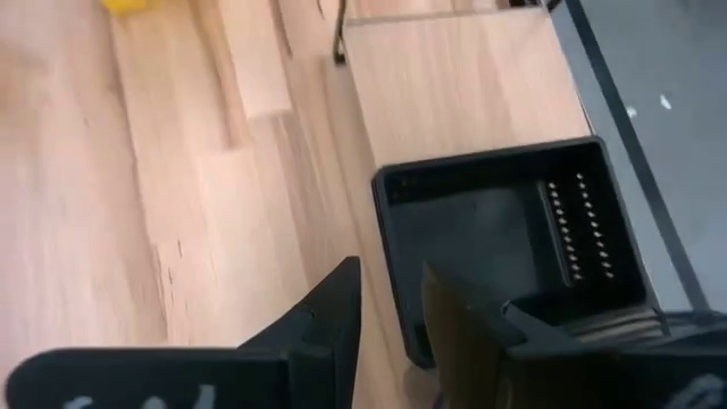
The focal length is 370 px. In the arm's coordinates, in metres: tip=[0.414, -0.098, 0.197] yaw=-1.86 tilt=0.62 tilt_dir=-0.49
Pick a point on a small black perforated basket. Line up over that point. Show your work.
Small black perforated basket: pixel (499, 245)
Spot straight below the gripper: (340, 286)
Error right in the picture ≈ 0.129 m
Error up in the picture ≈ 0.034 m
Picture right, in the arm's axes = (cos(yaw), sin(yaw)) = (cos(-1.86), sin(-1.86)) = (-0.285, -0.958)
Picture up, in the arm's axes = (-sin(yaw), cos(yaw)) = (0.958, -0.285)
Move = error right × picture right + error up × picture up = 0.129 × (-0.285, -0.958) + 0.034 × (0.958, -0.285) = (-0.004, -0.133) m
Target = tip + move = (0.414, -0.098) + (-0.004, -0.133) = (0.410, -0.231) m
Length of the move = √((-0.004)² + (-0.133)²) = 0.133 m
Lined up before moving (within 0.02 m)? 0.133 ≥ 0.02, so no
